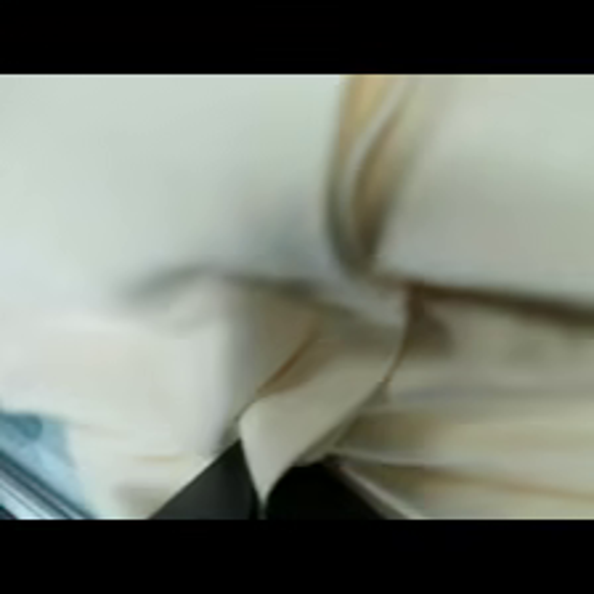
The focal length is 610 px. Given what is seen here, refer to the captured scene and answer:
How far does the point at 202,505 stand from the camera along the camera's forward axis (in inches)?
5.37
